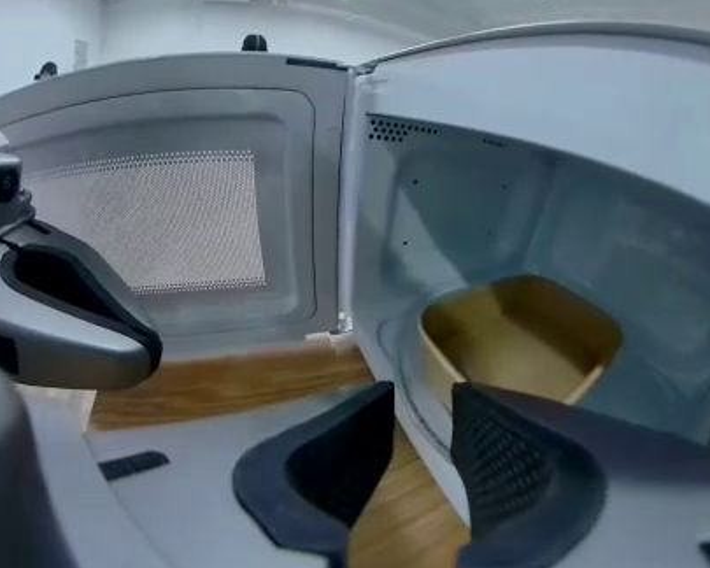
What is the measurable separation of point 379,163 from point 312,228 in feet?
0.23

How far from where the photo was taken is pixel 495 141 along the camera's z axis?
0.631 feet

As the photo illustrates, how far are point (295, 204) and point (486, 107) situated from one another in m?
0.15

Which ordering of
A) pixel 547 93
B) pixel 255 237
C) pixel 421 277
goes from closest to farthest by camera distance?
1. pixel 547 93
2. pixel 255 237
3. pixel 421 277

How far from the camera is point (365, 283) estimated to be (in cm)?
24.0

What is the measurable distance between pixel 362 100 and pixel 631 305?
341 millimetres

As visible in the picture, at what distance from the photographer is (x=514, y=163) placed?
0.724ft

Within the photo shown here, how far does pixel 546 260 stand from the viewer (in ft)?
0.95

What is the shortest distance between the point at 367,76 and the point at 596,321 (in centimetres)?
26.2

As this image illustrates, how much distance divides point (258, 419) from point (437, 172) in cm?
26.3

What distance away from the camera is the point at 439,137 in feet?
0.58

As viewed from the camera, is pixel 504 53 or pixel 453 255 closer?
pixel 504 53

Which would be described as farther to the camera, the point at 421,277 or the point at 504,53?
the point at 421,277

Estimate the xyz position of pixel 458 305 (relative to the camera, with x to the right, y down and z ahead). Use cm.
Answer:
(8.2, 1.9, 20.1)

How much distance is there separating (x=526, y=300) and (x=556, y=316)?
0.03 m

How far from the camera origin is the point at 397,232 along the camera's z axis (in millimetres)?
240

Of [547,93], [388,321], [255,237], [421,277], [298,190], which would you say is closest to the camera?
[547,93]

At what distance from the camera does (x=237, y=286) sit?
0.23m

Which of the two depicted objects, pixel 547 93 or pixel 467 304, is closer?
pixel 547 93

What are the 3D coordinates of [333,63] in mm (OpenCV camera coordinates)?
(-21, -136, 136)

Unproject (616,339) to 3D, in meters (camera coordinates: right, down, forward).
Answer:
(0.203, 0.053, 0.145)

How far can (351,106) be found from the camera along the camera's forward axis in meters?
0.15

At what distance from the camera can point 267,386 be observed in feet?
0.80
